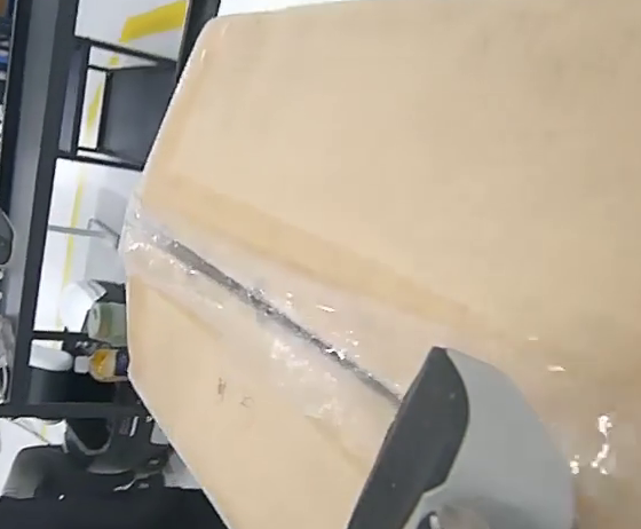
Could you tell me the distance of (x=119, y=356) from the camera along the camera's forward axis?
957 mm

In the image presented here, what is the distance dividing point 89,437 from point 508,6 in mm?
1486

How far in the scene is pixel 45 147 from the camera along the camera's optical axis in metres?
0.720

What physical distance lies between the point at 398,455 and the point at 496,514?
0.019 metres

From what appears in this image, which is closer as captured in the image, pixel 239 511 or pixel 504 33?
pixel 504 33

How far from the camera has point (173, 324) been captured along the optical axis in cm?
32.8

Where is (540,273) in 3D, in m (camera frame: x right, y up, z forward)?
(0.057, -0.003, 0.165)

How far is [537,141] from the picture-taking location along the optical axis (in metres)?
0.173

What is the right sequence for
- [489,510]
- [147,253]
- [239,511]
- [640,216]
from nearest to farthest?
[489,510] < [640,216] < [239,511] < [147,253]

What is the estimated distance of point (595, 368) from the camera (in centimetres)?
14.9

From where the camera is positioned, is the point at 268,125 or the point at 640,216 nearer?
the point at 640,216

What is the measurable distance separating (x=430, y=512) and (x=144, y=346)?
30.7 centimetres

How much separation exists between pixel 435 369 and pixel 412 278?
0.309ft

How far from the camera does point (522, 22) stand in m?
0.182

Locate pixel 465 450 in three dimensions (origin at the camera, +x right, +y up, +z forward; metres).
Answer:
(0.021, -0.027, 0.085)

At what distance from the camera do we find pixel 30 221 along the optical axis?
740mm

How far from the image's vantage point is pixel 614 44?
0.163 m

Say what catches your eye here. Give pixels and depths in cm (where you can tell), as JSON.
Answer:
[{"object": "box", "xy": [474, 184], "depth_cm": 18.5}, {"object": "clear tape", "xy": [268, 323]}]
